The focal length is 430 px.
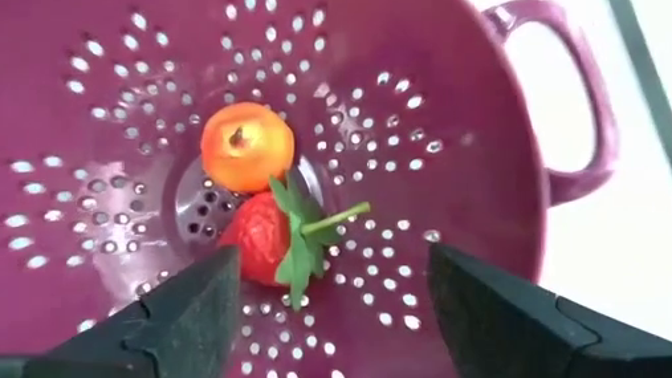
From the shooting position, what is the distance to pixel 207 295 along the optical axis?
0.077 metres

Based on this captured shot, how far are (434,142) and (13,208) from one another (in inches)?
4.87

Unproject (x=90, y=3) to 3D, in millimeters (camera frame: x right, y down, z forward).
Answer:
(-63, -48, 106)

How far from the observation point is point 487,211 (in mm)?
128

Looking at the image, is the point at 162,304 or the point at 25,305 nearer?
the point at 162,304

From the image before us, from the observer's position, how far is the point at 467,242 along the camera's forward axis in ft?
0.434

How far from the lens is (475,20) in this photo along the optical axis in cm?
11.3

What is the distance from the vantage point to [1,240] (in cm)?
10.8

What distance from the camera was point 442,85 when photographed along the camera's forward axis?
0.129m

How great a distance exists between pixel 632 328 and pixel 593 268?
0.239m

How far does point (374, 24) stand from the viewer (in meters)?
0.127

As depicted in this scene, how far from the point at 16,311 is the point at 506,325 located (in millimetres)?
117

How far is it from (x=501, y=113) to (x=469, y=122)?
1.0cm

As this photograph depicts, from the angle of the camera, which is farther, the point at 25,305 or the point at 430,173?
the point at 430,173

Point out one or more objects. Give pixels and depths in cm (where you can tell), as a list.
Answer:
- strawberry (267, 239): 13.8 cm
- small orange fruit (248, 146)

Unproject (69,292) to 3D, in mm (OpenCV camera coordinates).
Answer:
(-79, 31, 121)

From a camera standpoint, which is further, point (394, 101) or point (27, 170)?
point (394, 101)

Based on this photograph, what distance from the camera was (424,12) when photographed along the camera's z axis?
119 millimetres
